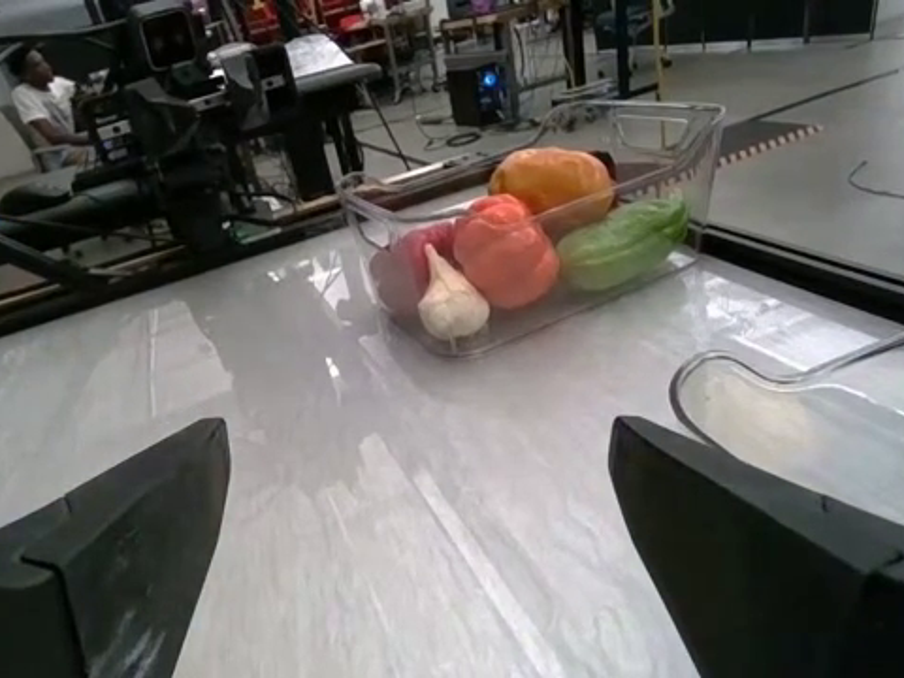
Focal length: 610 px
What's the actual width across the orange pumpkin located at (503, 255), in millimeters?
Approx. 58 mm

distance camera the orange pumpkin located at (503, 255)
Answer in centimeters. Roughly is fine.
Approx. 41 cm

